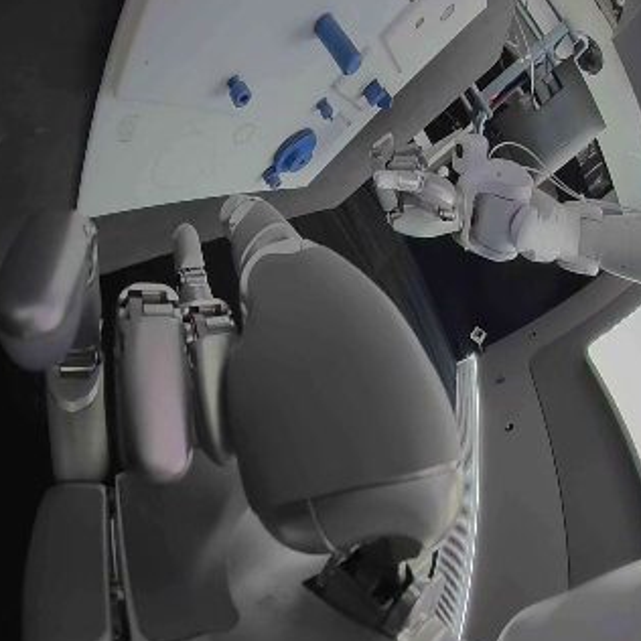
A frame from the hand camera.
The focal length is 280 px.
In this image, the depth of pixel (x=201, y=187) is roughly two hundred forty-six millimetres.
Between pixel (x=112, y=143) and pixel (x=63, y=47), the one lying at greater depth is pixel (x=112, y=143).
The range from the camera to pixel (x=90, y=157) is one hundred seventeen millimetres.
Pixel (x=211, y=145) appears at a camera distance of one hundred ninety-nine millimetres.
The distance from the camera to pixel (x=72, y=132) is ninety-eight millimetres.
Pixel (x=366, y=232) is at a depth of two thousand three hundred ninety-four millimetres.
